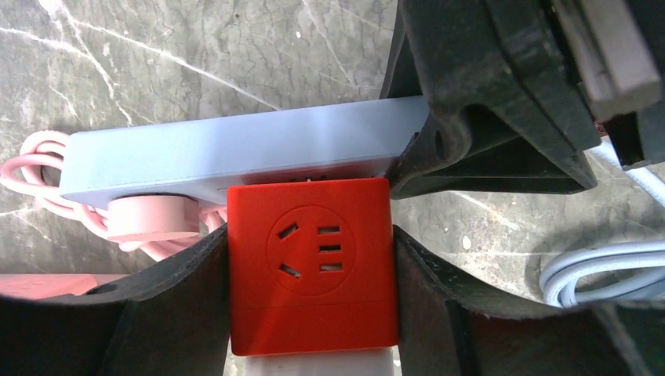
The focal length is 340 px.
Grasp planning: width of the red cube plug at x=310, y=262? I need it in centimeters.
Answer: 5.6 cm.
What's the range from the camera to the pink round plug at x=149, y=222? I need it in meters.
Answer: 0.129 m.
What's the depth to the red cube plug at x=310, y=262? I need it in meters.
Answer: 0.115 m.
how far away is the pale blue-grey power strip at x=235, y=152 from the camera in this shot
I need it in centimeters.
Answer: 12.9 cm.
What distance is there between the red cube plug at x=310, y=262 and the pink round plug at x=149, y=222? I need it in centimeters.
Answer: 6.6 cm.
